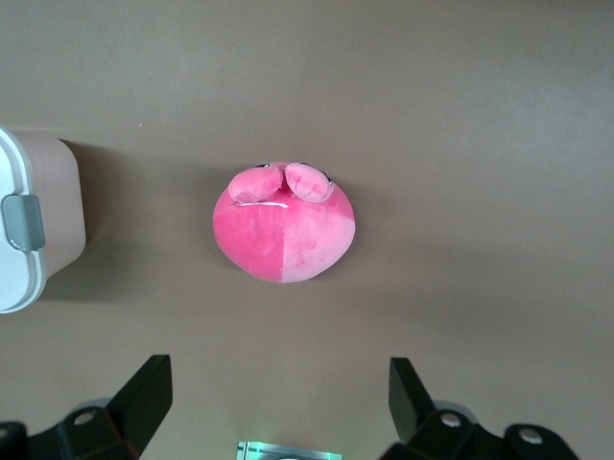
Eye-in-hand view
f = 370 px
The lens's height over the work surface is 0.55m.
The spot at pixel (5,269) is 0.16m above the work surface.
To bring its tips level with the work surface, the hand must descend 0.41m.
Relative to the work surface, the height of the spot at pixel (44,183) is 0.11m.
